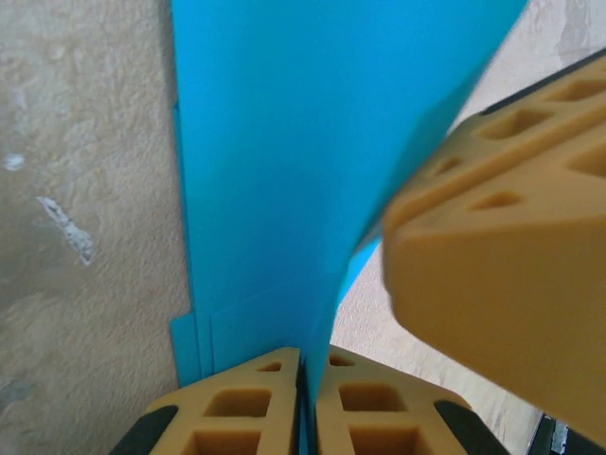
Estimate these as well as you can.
> Need the camera-distance difference: the point at <263, 264> minus the point at <17, 361>. Report lengths in millimeters.
29 mm
> Give an estimate of the distance between the point at <210, 336> and the point at <240, 235>. Report lengths in millimeters.
23 mm
> the depth at the point at <240, 235>? Report lengths in millimeters.
79 mm
> Depth reading at the point at <210, 336>? Report lengths in millimeters.
79 mm
> Depth estimate for the point at <287, 124>, please. Report lengths in millimeters.
83 mm
> Estimate the distance from the camera to the point at <205, 297>. Report lengths in millimeters.
76 mm
> Estimate the true distance between the point at <205, 297> and the point at <263, 264>. Report lengths in millimeters.
15 mm
> How much distance separates the camera from the point at <178, 106>? Report lengths in millimeters.
67 mm
